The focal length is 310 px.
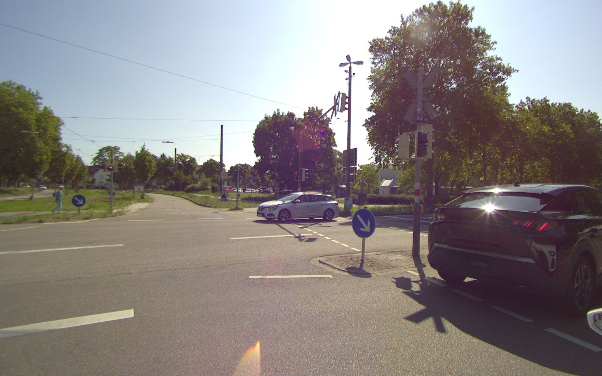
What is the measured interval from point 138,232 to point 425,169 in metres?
31.8

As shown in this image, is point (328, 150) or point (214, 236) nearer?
point (214, 236)

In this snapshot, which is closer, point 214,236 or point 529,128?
point 214,236

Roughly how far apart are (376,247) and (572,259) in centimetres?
456

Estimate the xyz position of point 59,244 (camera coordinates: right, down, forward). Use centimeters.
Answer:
(-582, 125, 738)

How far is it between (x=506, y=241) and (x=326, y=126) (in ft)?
138

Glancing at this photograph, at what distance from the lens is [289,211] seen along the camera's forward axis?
50.2 feet

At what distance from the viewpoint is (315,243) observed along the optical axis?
806 centimetres

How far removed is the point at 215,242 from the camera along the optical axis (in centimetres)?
814

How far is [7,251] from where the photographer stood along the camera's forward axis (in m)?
6.52

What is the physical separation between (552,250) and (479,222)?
36.2 inches

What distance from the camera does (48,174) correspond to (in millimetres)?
36919

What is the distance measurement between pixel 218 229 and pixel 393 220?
9201mm

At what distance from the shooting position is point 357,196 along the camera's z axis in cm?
3935

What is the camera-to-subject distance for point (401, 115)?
7.66 metres

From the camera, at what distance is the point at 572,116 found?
5684 cm

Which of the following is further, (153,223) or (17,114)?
(17,114)

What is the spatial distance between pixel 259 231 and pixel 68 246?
517 centimetres

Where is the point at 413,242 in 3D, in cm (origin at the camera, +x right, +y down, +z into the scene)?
(152, 70, 429)

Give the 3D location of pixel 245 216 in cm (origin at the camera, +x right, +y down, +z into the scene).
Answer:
(-301, 130, 1623)

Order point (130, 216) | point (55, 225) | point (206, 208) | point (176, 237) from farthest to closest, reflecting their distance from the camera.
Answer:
point (206, 208), point (130, 216), point (55, 225), point (176, 237)

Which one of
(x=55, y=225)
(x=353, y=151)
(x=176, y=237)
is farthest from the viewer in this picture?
(x=353, y=151)

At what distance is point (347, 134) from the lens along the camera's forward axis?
24245mm
